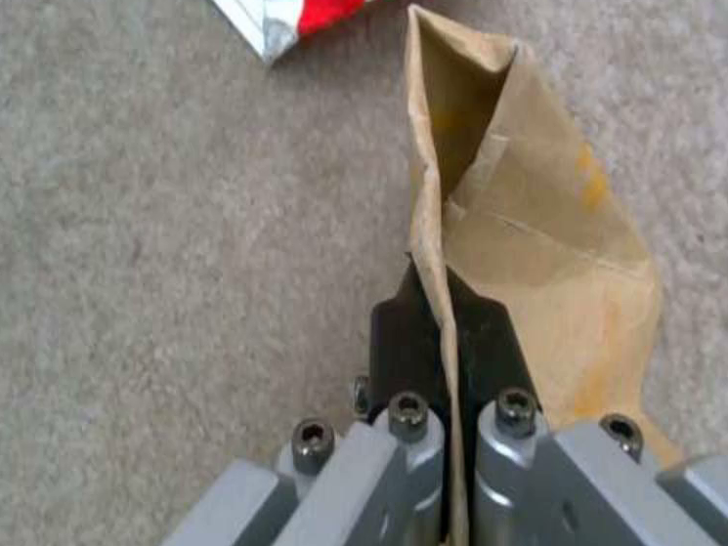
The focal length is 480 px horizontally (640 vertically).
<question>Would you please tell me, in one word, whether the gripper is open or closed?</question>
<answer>Closed</answer>
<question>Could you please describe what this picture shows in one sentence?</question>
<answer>A robotic gripper with black fingertips is holding a creased piece of brown paper above a light carpet, with part of a red and white item at the top edge.</answer>
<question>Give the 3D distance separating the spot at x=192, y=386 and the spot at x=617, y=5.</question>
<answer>About 0.201 meters.</answer>
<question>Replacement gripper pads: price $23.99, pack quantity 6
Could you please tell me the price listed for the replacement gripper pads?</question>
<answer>The listed price is $23.99.</answer>
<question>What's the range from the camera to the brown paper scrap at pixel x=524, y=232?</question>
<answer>About 0.156 meters.</answer>
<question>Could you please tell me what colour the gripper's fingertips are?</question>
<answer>The gripper's fingertips are black.</answer>
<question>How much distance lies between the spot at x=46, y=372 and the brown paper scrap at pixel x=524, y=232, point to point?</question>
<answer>About 0.156 meters.</answer>
